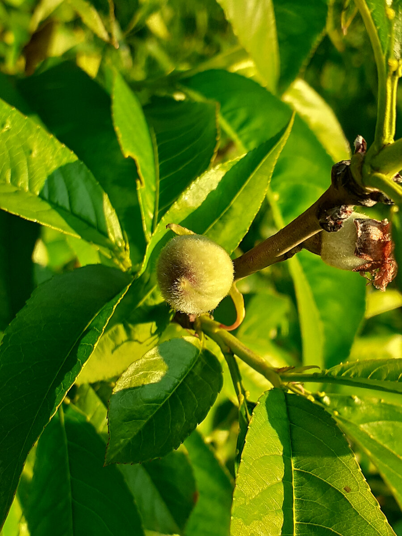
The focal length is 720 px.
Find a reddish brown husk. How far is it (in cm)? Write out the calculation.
Position in the image: (375, 251)
Opposite edges: (369, 219), (384, 290)
Span in pixels = √((384 - 369)² + (290 - 219)²) = 73 px
True span ≈ 1.4 cm
Distance from the camera = focal length · true span / span in pixels = 720 · 1.4 / 73 = 13.8 cm
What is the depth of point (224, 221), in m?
0.155
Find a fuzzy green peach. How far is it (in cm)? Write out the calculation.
Position in the image: (194, 273)
Opposite edges: (180, 236), (208, 311)
Span in pixels = √((208 - 180)² + (311 - 236)²) = 80 px
True span ≈ 1.6 cm
Distance from the camera = focal length · true span / span in pixels = 720 · 1.6 / 80 = 14.4 cm
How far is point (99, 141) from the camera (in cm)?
19.9
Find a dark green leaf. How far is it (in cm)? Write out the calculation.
Position in the image: (286, 205)
Opposite edges: (241, 77), (345, 358)
Span in pixels = √((345 - 241)² + (358 - 77)²) = 300 px
True span ≈ 8.5 cm
Distance from the camera = focal length · true span / span in pixels = 720 · 8.5 / 300 = 20.4 cm
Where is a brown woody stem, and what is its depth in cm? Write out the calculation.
Position in the image: (292, 235)
Opposite edges: (235, 277), (346, 195)
Span in pixels = √((346 - 235)² + (277 - 195)²) = 138 px
True span ≈ 2.7 cm
Distance from the camera = focal length · true span / span in pixels = 720 · 2.7 / 138 = 14.1 cm
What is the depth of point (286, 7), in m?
0.174
